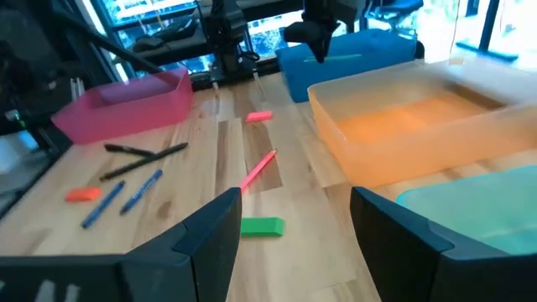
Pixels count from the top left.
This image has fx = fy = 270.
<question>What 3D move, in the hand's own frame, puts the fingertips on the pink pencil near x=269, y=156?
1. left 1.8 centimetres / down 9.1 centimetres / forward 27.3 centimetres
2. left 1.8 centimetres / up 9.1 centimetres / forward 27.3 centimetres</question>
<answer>1</answer>
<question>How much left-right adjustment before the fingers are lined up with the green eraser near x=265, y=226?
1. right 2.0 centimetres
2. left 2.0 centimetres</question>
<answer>2</answer>
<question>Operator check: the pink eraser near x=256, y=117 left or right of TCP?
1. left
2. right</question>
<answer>1</answer>
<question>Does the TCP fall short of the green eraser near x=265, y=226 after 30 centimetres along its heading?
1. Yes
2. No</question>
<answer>2</answer>
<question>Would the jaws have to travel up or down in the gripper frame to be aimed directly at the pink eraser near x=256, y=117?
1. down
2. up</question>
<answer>1</answer>
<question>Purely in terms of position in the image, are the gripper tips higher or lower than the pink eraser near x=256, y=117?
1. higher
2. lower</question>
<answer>2</answer>
